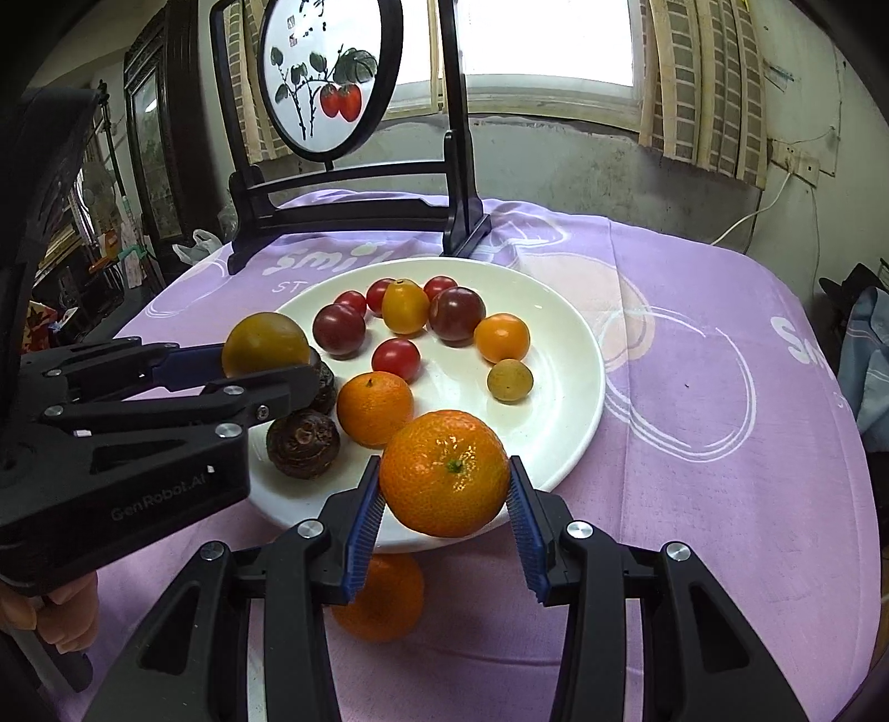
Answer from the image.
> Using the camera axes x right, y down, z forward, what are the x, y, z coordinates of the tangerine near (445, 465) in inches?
(0.0, 1.0, 3.8)
